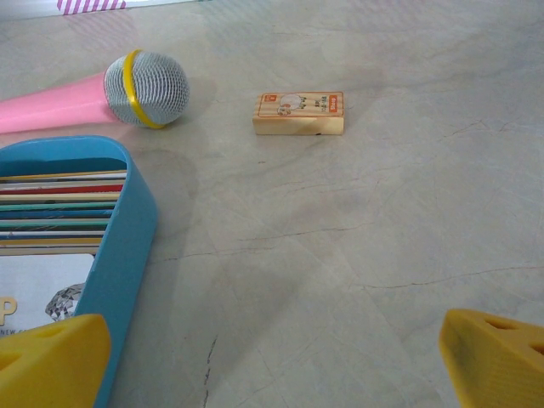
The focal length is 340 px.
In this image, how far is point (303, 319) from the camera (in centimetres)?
15.5

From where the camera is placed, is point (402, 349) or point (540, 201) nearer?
point (402, 349)

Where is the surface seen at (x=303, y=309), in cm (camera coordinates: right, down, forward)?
(1.7, 4.9, 15.7)

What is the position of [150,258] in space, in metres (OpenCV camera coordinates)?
(-0.065, 0.029, 0.183)

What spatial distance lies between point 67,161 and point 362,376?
19.2cm

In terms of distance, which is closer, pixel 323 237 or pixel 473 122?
pixel 323 237

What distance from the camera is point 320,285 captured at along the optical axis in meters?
0.164

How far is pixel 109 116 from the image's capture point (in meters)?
0.234

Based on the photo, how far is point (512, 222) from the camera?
17.4 cm

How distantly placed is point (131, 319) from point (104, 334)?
76mm

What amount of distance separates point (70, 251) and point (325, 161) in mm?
149

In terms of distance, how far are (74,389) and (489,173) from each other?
0.220m

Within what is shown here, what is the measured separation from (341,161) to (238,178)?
6.6 centimetres

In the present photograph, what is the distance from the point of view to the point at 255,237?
0.184 meters

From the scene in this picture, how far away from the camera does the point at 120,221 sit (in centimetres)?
15.1

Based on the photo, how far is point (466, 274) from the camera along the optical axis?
160mm

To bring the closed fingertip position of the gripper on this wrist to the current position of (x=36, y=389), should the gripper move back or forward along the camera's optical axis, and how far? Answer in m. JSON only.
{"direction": "back", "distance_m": 0.026}

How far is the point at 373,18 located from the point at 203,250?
0.283 metres

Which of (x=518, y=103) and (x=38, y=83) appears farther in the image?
(x=38, y=83)

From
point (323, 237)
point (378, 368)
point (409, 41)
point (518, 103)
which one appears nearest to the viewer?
point (378, 368)

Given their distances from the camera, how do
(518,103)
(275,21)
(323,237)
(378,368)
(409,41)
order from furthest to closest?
(275,21) → (409,41) → (518,103) → (323,237) → (378,368)

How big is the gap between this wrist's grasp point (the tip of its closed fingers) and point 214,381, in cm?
6.9

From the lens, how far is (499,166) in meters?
0.197

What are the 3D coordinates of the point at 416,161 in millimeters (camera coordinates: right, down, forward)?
(92, -27, 206)

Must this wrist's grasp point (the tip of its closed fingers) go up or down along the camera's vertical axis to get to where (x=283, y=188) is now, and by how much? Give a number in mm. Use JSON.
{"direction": "up", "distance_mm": 45}

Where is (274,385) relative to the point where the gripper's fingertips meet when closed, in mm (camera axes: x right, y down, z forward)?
(1, 41, 47)

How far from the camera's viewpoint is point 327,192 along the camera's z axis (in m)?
0.198
